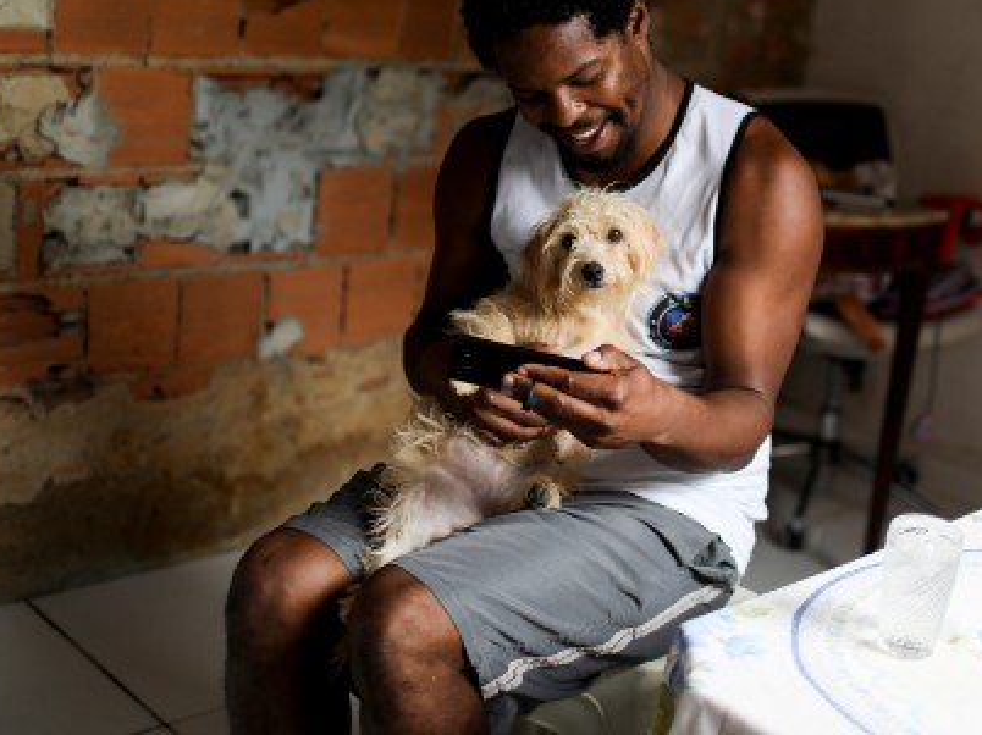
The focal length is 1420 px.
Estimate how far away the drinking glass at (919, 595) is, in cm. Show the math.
Endpoints: (929, 515), (902, 658)
Actual size ≈ 13.2 cm
Apparent size = √((929 - 902)² + (658 - 515)²) = 146 px
Distance from the camera = focal length · actual size / apparent size = 1420 · 13.2 / 146 = 128.4 cm
